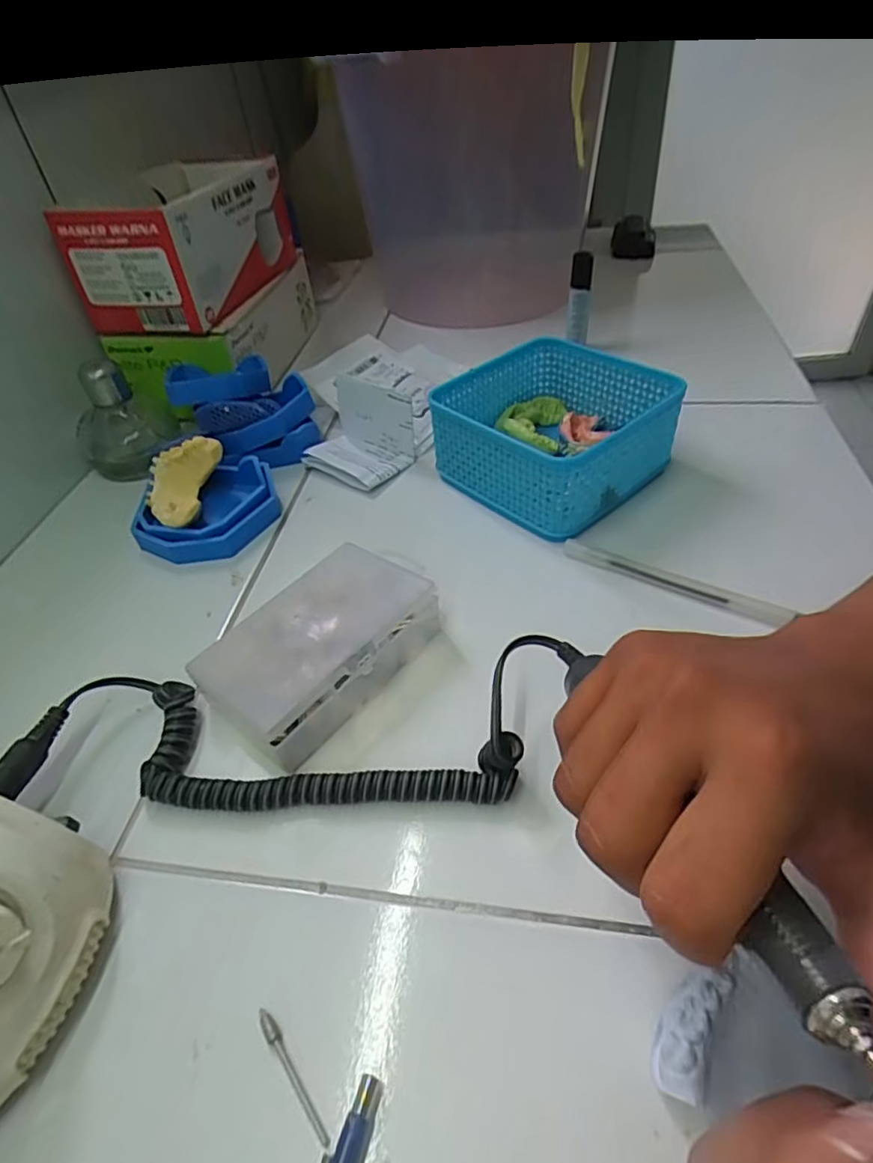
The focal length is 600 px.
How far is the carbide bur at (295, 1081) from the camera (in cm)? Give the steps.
Opposite edges: (259, 1008), (330, 1150)
Real size ≈ 5.4 cm
Apparent size = sqrt((330 - 259)^2 + (1150 - 1008)^2) = 159 px
Distance from the camera = focal length * real size / apparent size = 600 * 5.4 / 159 = 20.4 cm
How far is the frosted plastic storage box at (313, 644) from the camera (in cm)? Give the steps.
Opposite edges: (235, 730), (406, 568)
Real size ≈ 12.4 cm
Apparent size = sqrt((406 - 235)^2 + (730 - 568)^2) = 236 px
Distance from the camera = focal length * real size / apparent size = 600 * 12.4 / 236 = 31.5 cm
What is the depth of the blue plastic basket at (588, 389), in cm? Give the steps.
Opposite edges: (430, 417), (680, 417)
Real size ≈ 17.5 cm
Apparent size = 680 - 430 = 250 px
Distance from the camera = focal length * real size / apparent size = 600 * 17.5 / 250 = 42.0 cm
